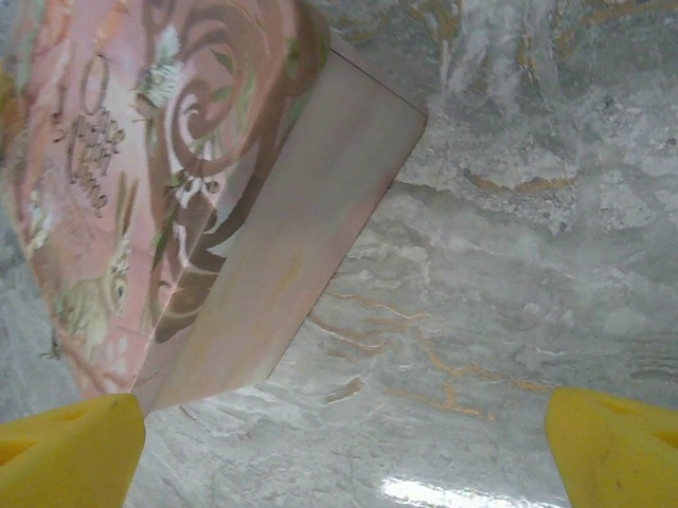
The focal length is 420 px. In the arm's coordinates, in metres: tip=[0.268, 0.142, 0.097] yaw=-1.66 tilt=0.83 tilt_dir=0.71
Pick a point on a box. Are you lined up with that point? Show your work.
Box: at (201, 152)
Going straight down, the gripper lands at: (479, 361)
Gap right in the picture: about -0.053 m
Gap up in the picture: about 0.072 m
Picture right, in the arm's axes = (cos(yaw), sin(yaw)) = (cos(-1.66), sin(-1.66)) = (-0.089, -0.996)
Picture up, in the arm's axes = (-sin(yaw), cos(yaw)) = (0.996, -0.089)
Move = gap right * picture right + gap up * picture up = -0.053 * (-0.089, -0.996) + 0.072 * (0.996, -0.089) = (0.076, 0.046) m
New position = tip + move = (0.268, 0.142) + (0.076, 0.046) = (0.344, 0.188) m
Length of the move = sqrt(0.076^2 + 0.046^2) = 0.089 m
Lined up (within 0.02 m)? 0.089 >= 0.02, so no
